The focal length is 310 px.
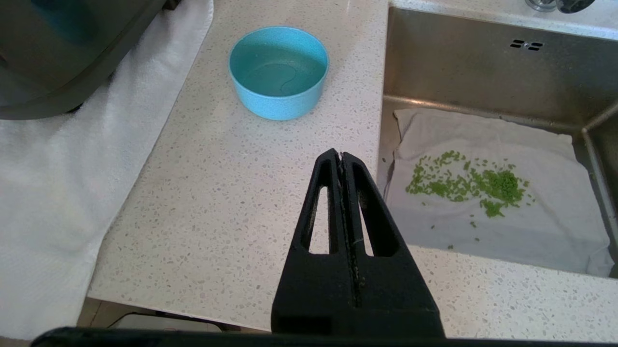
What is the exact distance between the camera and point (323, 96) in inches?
15.64

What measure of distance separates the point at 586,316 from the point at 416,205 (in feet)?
0.97

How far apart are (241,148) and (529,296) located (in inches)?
12.73

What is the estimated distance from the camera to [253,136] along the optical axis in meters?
0.36

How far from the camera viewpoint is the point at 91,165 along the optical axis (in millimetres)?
330

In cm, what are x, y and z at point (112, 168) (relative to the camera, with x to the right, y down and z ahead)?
(-21.1, -0.7, 33.1)

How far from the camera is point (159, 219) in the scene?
1.039ft

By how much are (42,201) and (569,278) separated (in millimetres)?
523

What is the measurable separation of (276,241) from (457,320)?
17.9cm

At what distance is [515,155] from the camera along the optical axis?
0.62 meters

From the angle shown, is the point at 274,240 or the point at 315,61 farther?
the point at 315,61

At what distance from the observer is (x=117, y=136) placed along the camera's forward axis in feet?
1.15

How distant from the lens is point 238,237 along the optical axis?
12.29 inches

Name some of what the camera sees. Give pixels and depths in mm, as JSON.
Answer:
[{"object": "blue bowl", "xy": [278, 70], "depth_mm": 399}]

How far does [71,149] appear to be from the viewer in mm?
337

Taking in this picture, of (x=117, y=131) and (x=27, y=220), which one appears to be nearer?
(x=27, y=220)

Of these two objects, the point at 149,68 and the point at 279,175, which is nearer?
the point at 279,175

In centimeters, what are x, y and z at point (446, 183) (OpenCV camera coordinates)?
(25.5, 1.5, 58.3)
